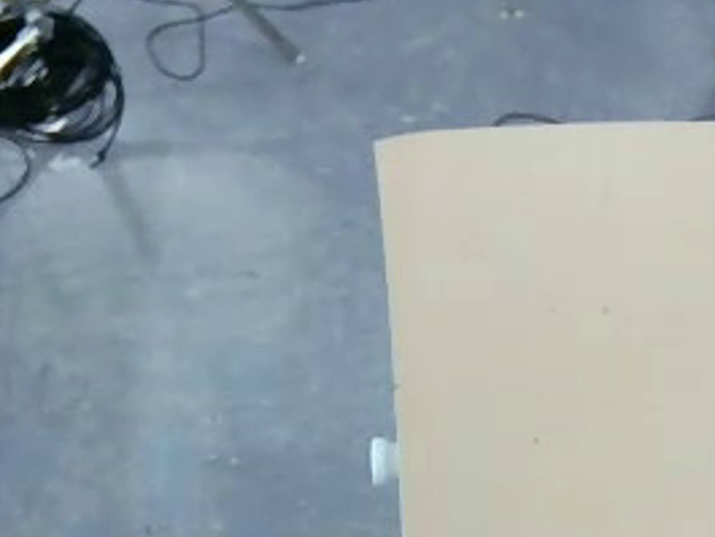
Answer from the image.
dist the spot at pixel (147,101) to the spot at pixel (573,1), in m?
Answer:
Roughly 0.90 meters.
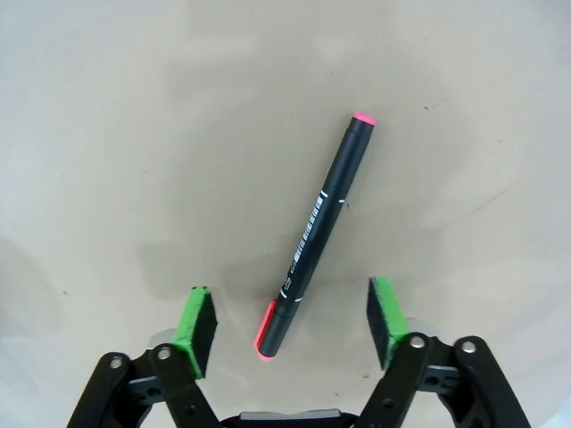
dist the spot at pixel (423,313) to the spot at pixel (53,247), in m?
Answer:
Roughly 0.21 meters.
